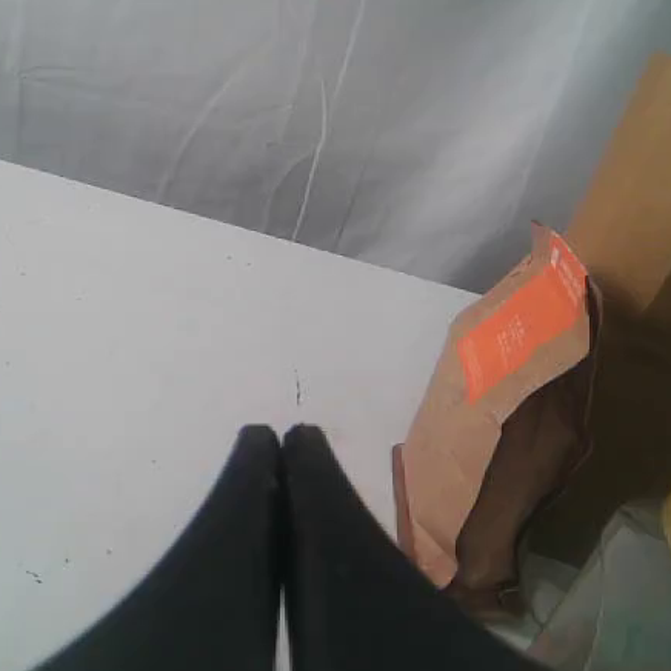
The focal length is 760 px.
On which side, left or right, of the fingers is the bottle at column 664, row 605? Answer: Right.
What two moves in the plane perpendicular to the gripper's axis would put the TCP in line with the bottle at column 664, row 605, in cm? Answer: Right 12.1cm, then down 10.8cm.
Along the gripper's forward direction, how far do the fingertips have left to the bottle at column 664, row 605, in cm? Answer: 8.7cm.
